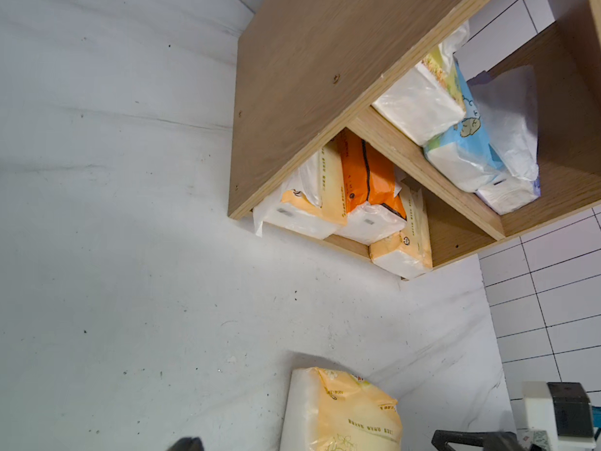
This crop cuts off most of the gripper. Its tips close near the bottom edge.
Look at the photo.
For this image, determine the depth of the yellow flowered pack. Answer in m. Reply in plain English. -> 0.291 m or so.
Side offset from my fingertips to the yellow flowered pack (m)? Reply in plain English. -> Roughly 0.011 m to the right for the yellow flowered pack.
